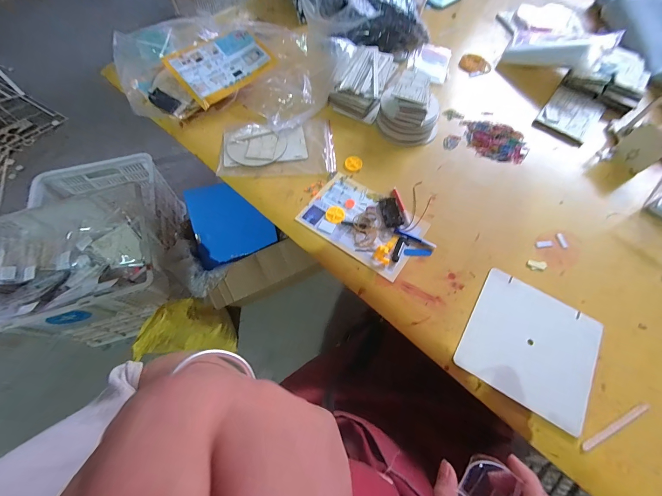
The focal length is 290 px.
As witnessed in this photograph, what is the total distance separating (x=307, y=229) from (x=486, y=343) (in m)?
0.34

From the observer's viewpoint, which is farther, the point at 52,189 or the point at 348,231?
the point at 52,189

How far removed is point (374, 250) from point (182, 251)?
72.3 centimetres

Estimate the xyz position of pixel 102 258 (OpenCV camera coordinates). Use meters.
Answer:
(-0.700, 0.031, 0.886)

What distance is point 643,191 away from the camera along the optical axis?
0.60 m

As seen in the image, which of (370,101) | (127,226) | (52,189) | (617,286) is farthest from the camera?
(52,189)

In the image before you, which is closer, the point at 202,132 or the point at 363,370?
the point at 363,370

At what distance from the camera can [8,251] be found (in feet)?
2.77

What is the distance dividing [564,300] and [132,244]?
1100mm

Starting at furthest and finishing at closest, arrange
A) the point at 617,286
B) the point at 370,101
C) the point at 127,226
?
1. the point at 127,226
2. the point at 370,101
3. the point at 617,286

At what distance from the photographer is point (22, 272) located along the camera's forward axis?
0.83m

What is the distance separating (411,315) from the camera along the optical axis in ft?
1.50

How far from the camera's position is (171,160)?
163.5 cm

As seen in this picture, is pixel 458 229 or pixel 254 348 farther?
pixel 254 348

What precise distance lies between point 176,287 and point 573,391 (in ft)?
3.52

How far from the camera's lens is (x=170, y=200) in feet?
4.18

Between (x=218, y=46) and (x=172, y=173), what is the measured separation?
107.2cm

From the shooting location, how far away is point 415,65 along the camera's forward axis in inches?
29.01

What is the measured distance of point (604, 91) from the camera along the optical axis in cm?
67.1

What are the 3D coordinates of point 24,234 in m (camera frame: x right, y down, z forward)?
(-0.909, -0.039, 0.859)

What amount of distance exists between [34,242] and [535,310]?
1267 millimetres

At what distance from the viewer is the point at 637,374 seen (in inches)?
16.84

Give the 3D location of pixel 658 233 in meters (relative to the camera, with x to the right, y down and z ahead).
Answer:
(0.611, -0.027, 0.540)
